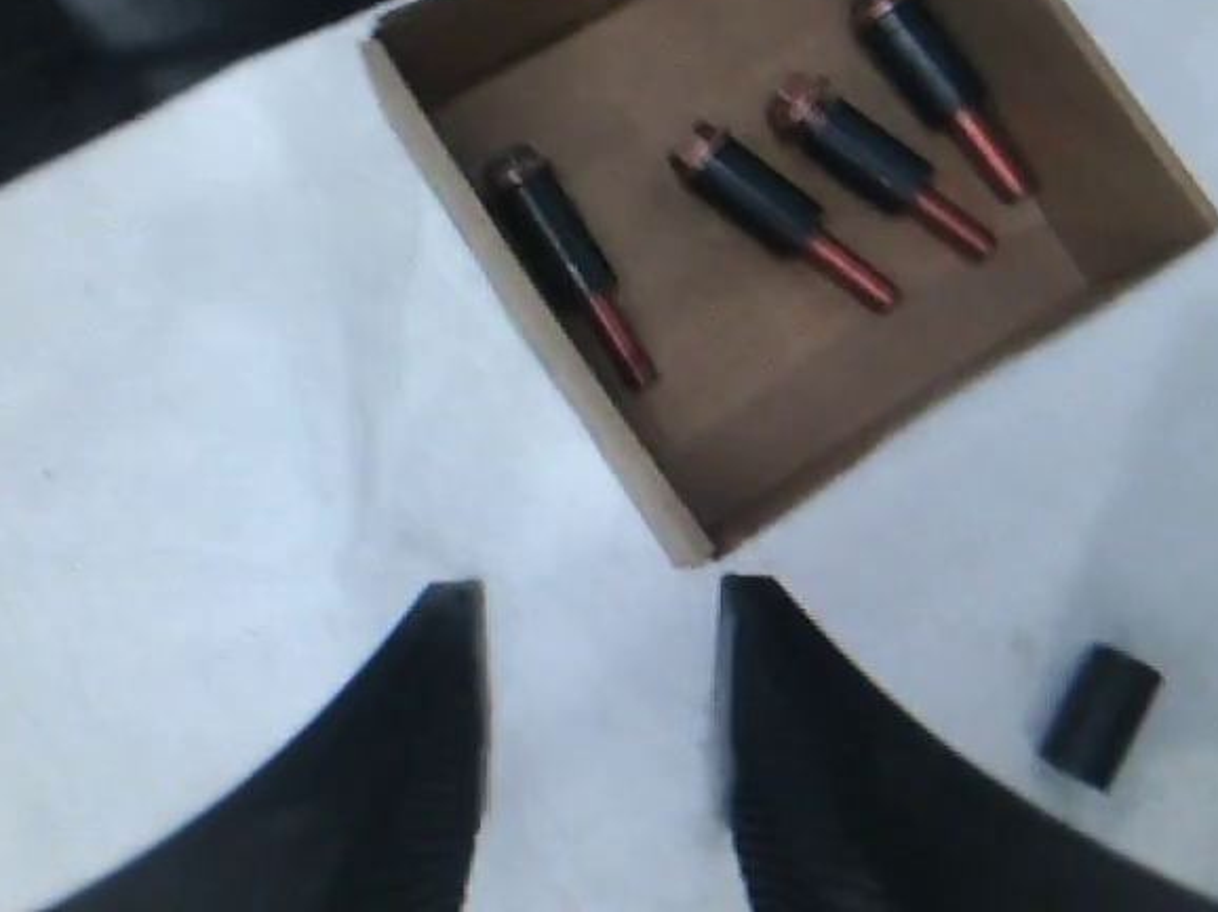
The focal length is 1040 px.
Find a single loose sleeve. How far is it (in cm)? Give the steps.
Pixel: (1096, 710)
Edge pixels: (1068, 776), (1128, 656)
Apparent size = √((1128 − 1068)² + (776 − 656)²) = 134 px
Physical size ≈ 3.4 cm
Depth = focal length × physical size ÷ apparent size = 1040 × 3.4 ÷ 134 = 26.4 cm
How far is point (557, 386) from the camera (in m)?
0.285
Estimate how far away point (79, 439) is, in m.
0.275
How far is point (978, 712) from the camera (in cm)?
27.8
